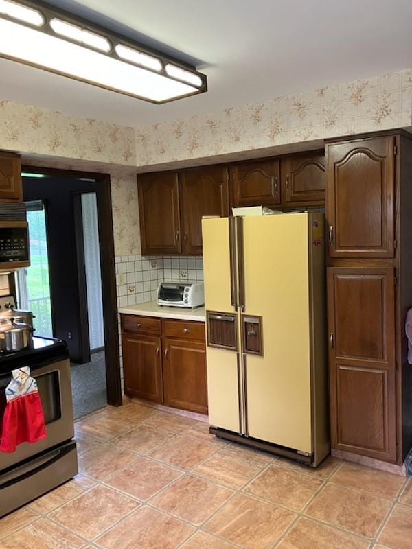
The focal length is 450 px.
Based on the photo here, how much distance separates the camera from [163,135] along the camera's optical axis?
3.66 metres

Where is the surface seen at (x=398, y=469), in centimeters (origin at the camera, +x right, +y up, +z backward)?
(123, -124, -288)

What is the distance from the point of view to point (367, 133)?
276 cm

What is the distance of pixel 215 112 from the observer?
3.35 meters

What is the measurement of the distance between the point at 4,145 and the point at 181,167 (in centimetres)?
149

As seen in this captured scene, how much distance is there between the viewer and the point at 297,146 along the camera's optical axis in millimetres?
3117

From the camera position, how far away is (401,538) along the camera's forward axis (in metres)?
2.29

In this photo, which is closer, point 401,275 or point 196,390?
point 401,275

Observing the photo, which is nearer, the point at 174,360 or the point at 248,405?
the point at 248,405

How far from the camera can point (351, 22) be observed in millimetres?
1947

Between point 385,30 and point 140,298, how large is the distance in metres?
3.06

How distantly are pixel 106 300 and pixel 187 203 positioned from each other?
45.2 inches

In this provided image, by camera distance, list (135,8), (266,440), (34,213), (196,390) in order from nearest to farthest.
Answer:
1. (135,8)
2. (266,440)
3. (196,390)
4. (34,213)

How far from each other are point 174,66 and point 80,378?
3708mm

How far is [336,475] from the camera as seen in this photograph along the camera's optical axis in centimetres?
290

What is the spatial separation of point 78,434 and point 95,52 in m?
2.86

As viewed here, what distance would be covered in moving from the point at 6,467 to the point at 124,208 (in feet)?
7.79

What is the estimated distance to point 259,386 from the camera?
10.3 feet

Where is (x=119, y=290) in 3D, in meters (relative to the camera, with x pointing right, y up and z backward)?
(-0.80, -0.15, -4.15)

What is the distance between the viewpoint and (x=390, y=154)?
271 cm

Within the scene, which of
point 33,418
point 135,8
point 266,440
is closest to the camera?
point 135,8

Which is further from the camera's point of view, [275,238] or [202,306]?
[202,306]

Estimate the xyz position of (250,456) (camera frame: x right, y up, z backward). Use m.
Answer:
(0.32, -1.29, -3.18)
